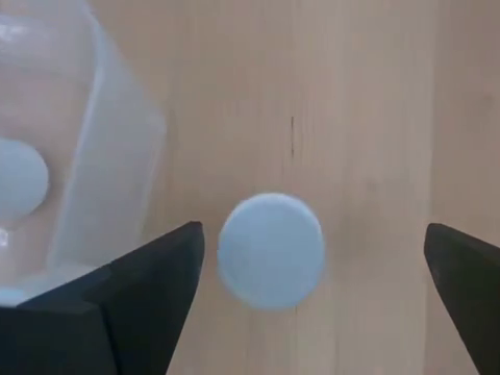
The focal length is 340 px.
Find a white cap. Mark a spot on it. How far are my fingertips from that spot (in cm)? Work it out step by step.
Where the fingertips would meet: at (317, 242), depth ≈ 10.9 cm
White cap: at (270, 239), depth ≈ 11.0 cm
Forward = object depth − fingertip depth = 11.0 − 10.9 = 0.1 cm
Right of the fingertips ≈ -1.5 cm
Down from the fingertips ≈ -0.1 cm
Straight-line distance = √(forward² + right² + down²) = √(0.1² + (-1.5)² + (-0.1)²) = 1.5 cm
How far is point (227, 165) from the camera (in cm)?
18.9
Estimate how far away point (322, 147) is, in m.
0.189
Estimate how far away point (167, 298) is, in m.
0.079
